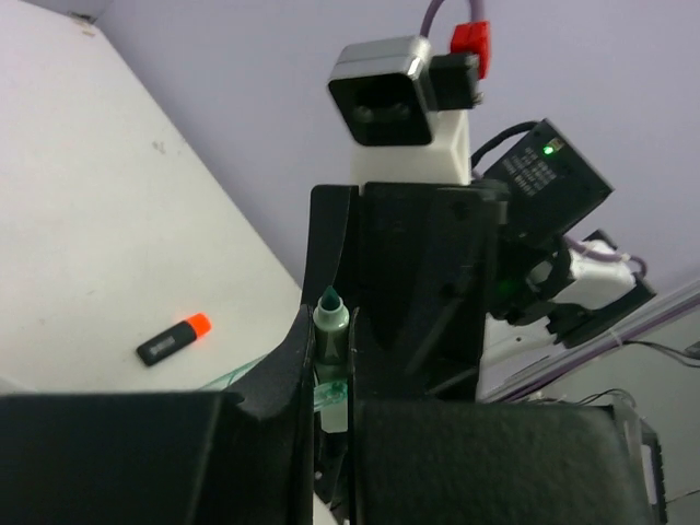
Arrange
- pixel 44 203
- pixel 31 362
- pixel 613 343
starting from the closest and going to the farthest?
pixel 31 362, pixel 44 203, pixel 613 343

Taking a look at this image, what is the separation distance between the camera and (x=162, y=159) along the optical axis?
67.9cm

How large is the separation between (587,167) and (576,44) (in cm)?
57.6

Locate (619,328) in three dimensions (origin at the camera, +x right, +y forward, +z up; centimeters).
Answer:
(47.3, 76.1, -11.3)

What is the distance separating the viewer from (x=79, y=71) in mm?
626

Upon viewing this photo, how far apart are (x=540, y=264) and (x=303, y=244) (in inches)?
23.28

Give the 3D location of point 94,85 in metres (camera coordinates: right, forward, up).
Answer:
(-0.397, 0.638, 0.273)

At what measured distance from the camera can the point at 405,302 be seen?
0.186 m

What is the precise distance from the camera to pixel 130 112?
678mm

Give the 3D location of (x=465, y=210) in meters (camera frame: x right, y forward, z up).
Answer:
(0.043, 0.168, 0.022)

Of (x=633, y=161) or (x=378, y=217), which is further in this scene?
(x=633, y=161)

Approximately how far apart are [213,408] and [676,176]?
858 millimetres

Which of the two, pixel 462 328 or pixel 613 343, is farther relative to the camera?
pixel 613 343

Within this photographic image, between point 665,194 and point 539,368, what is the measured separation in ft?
1.215

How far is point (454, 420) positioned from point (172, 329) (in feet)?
1.588

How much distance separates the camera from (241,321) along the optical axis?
0.608 metres

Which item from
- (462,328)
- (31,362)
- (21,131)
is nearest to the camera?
(462,328)

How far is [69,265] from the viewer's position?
42.1 cm

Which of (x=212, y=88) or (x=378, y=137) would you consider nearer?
(x=378, y=137)

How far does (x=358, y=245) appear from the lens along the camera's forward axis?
0.195 metres

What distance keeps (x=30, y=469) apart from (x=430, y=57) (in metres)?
0.180

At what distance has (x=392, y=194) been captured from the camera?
187mm

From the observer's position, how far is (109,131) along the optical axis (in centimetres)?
60.4
